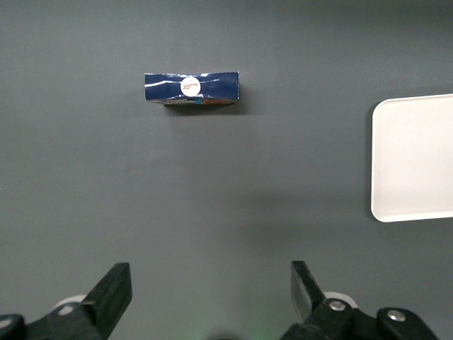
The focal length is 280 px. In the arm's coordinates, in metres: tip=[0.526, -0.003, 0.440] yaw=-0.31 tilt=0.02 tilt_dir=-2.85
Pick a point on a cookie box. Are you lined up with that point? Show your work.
Cookie box: at (192, 88)
Going straight down, the gripper lands at: (224, 163)
Error right in the picture ~ -0.049 m
Error up in the picture ~ 0.139 m
Picture right, in the arm's axes = (cos(yaw), sin(yaw)) = (cos(-0.31), sin(-0.31)) = (0.952, -0.305)
Picture up, in the arm's axes = (-sin(yaw), cos(yaw)) = (0.305, 0.952)
Move = error right * picture right + error up * picture up = -0.049 * (0.952, -0.305) + 0.139 * (0.305, 0.952) = (-0.004, 0.147) m
Goal = tip + move = (0.526, -0.003) + (-0.004, 0.147) = (0.522, 0.144) m
Length of the move = sqrt((-0.004)**2 + 0.147**2) = 0.147 m
Lined up (within 0.02 m)? 0.147 >= 0.02, so no
